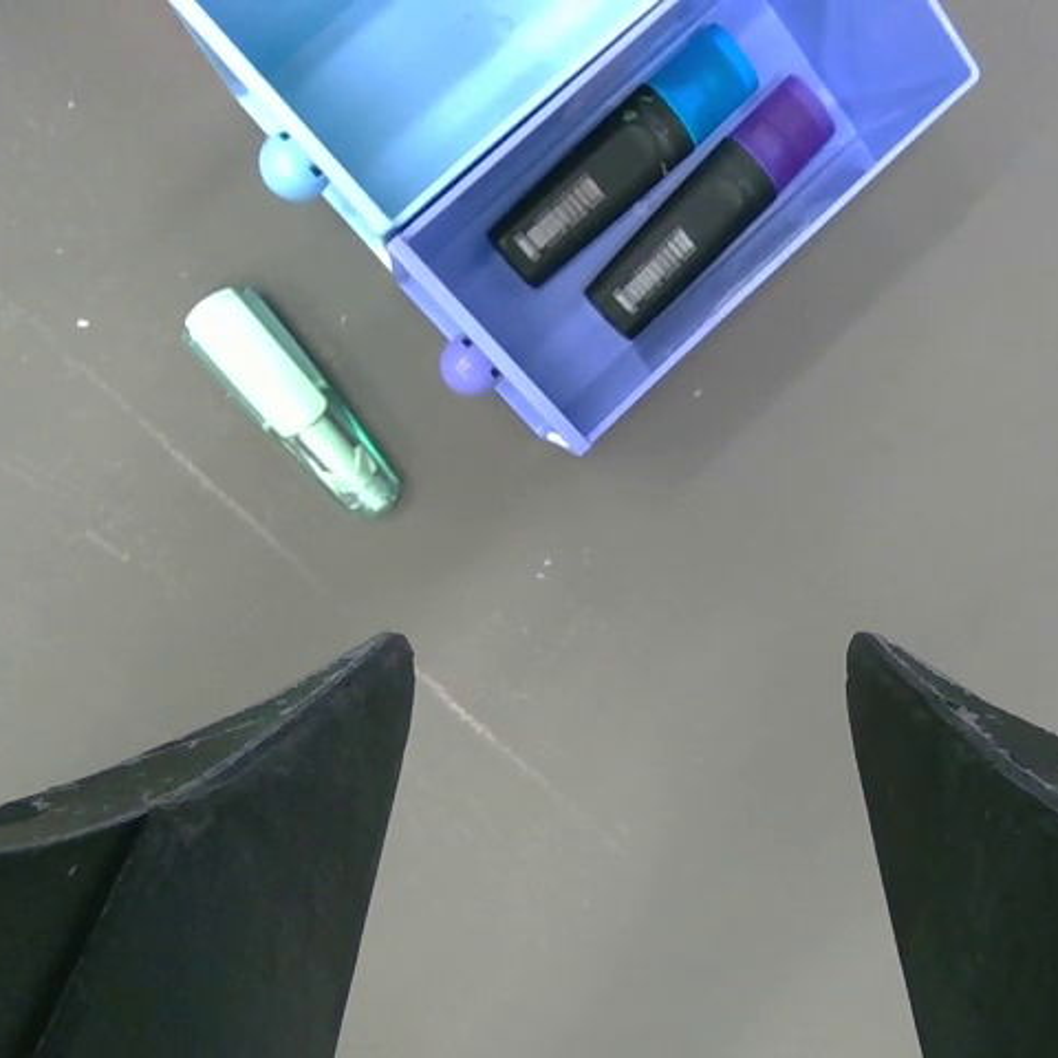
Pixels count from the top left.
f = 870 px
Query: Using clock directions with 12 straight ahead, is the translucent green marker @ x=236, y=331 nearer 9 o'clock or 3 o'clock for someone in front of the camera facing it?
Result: 3 o'clock
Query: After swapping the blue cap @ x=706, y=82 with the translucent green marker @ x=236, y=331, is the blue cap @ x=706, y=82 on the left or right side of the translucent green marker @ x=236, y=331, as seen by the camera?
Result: left
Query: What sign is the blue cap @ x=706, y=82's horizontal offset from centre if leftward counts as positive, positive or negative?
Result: negative
